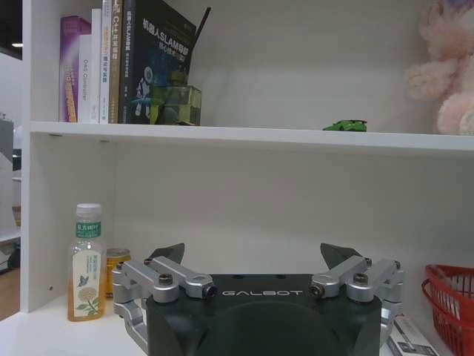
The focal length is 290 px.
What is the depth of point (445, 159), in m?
0.564
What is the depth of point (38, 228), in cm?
52.8
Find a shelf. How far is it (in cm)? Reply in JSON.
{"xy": [244, 137], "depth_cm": 41.7}
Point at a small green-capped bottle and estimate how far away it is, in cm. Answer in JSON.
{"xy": [87, 261], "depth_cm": 50.0}
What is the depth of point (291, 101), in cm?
63.1
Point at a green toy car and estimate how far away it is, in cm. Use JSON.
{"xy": [344, 126], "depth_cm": 42.6}
